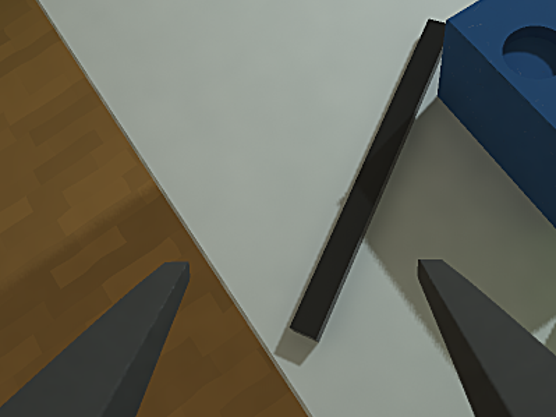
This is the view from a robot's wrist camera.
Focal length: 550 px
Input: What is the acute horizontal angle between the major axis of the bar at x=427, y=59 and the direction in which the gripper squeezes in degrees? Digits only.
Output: 65
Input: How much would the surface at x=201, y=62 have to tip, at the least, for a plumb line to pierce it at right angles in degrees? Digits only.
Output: 0
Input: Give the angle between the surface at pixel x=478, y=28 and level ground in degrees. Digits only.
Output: 0
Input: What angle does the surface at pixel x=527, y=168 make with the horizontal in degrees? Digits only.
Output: 90
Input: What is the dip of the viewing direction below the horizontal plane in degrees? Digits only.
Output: 65
